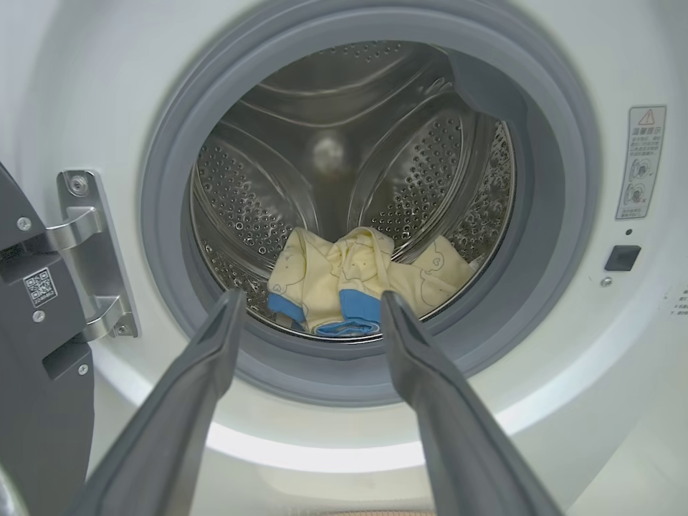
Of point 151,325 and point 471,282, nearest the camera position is point 151,325.
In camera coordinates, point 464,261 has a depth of four hundred forty-nine millimetres.
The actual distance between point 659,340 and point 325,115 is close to four hundred ninety-four millimetres.
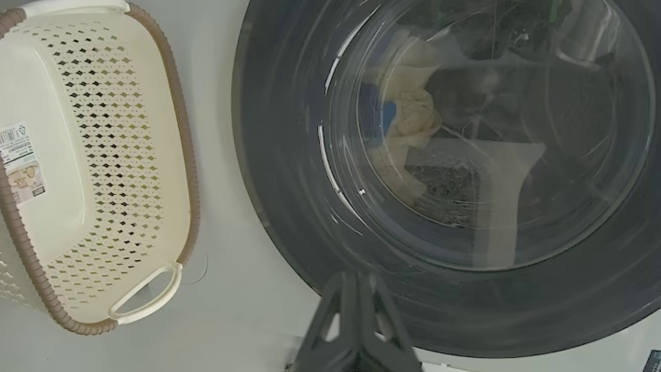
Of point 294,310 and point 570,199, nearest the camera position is point 570,199.
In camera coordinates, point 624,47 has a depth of three hundred ninety-two millimetres.
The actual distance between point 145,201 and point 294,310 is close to two hundred twenty-eight millimetres.
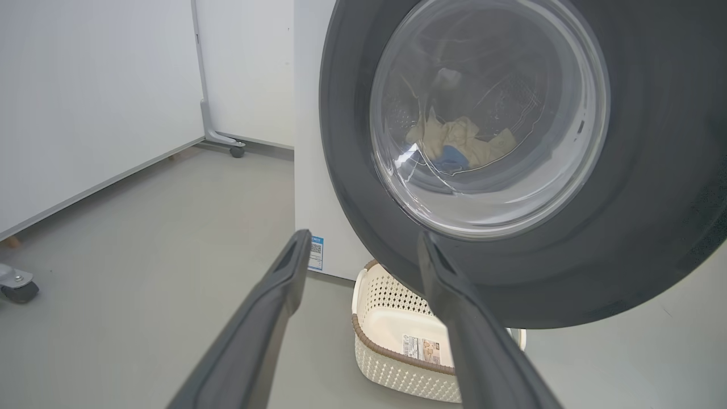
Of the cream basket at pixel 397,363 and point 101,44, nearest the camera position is the cream basket at pixel 397,363.
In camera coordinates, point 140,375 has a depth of four hundred ninety millimetres.
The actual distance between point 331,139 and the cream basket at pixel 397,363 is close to three hundred eighty-three millimetres.
